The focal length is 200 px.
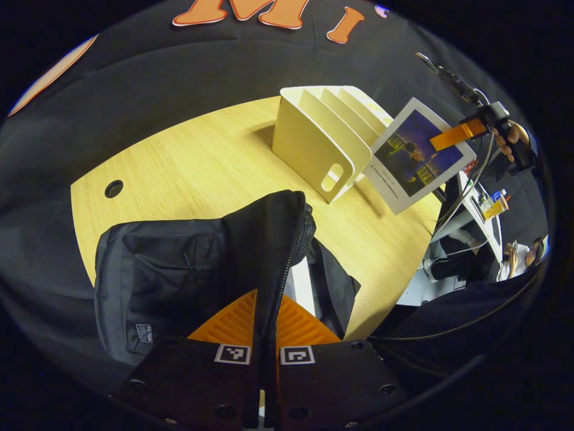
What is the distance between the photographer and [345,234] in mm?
394

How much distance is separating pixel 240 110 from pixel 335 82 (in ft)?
1.411

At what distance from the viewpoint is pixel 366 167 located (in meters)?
0.409

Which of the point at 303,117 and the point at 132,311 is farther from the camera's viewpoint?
the point at 303,117

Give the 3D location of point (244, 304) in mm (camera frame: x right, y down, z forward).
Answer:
(-26, 66, 109)

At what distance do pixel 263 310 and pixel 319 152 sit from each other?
13.10 inches

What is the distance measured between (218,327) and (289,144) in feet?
1.342

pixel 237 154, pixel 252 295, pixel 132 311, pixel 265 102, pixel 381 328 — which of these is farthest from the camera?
pixel 265 102

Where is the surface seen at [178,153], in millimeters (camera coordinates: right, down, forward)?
(-262, -178, 395)

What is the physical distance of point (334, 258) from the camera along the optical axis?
315 millimetres

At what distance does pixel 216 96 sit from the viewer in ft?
1.466

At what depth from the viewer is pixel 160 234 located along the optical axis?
0.258 metres

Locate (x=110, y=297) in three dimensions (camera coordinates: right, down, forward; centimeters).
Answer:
(-26.6, 14.5, 17.1)

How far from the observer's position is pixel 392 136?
1.063 feet

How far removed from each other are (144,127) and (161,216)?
0.315 meters

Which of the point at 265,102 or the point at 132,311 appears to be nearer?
the point at 132,311

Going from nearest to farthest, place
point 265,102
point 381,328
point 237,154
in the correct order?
1. point 381,328
2. point 237,154
3. point 265,102

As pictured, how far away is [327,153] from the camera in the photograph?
33.9cm

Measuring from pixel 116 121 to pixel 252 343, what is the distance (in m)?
0.555

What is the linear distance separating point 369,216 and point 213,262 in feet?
1.201

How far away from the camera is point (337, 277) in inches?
11.43

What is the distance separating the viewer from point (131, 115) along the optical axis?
0.294 meters

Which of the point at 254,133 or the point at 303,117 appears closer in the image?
the point at 303,117
